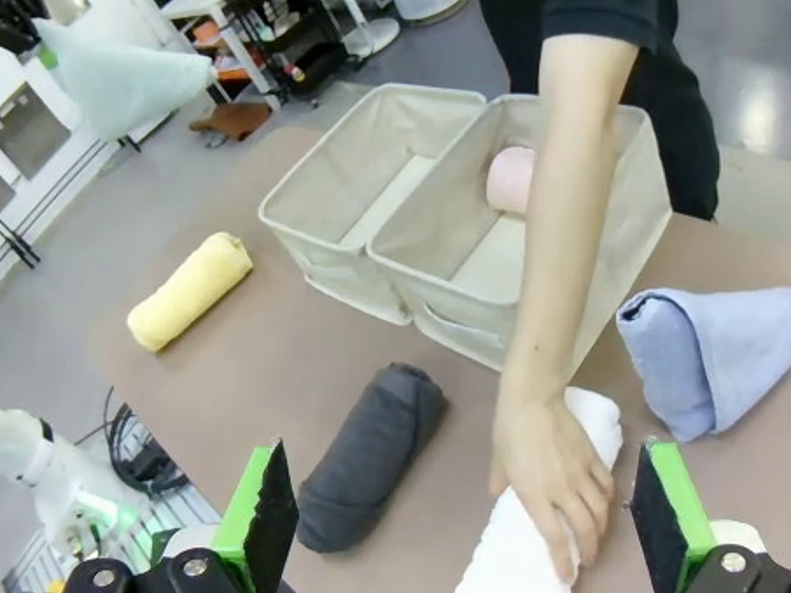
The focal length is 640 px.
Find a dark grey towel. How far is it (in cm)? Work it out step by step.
Pixel: (389, 427)
Edge pixels: (309, 549), (424, 375)
Apparent size = sqrt((424 - 309)^2 + (549 - 375)^2) = 209 px
Real size: about 20.9 cm
Distance from the camera = focal length * real size / apparent size = 640 * 20.9 / 209 = 64.0 cm
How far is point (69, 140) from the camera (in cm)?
371.7
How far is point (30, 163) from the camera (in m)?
3.54
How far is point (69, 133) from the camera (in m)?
3.71
